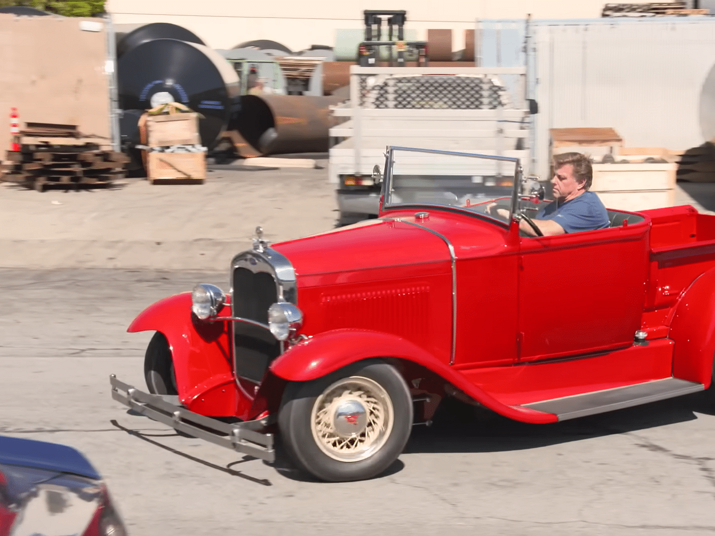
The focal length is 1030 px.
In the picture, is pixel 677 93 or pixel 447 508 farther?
pixel 677 93

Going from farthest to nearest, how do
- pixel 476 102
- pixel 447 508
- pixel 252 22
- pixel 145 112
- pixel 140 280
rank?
1. pixel 252 22
2. pixel 145 112
3. pixel 476 102
4. pixel 140 280
5. pixel 447 508

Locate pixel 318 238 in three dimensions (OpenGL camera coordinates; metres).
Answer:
(-0.21, 0.16, -5.54)

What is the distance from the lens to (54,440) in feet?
18.7

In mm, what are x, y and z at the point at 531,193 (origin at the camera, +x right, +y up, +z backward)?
(895, 382, -5247)

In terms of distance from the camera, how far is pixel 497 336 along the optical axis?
555cm

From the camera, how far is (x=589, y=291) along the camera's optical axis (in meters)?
5.76

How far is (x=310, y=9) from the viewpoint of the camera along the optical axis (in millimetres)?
35886

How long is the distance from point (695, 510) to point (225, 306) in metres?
2.73

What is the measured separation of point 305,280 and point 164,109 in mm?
13312

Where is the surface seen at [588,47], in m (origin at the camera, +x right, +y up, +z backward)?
(4.37, 4.18, -19.28)

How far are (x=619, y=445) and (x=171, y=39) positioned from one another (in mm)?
16774

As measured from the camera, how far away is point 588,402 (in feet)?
18.2

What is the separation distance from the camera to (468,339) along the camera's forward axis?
5.48 m

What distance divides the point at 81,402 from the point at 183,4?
102ft

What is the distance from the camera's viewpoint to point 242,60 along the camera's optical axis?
26.1m

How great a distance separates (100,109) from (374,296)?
47.8 feet

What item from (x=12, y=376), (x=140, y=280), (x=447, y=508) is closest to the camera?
(x=447, y=508)

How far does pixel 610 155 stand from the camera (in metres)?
14.0

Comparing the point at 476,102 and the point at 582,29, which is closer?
the point at 476,102

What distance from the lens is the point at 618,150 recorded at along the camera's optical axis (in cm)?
1465

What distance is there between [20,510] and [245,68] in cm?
2369

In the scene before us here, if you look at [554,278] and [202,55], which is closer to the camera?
[554,278]
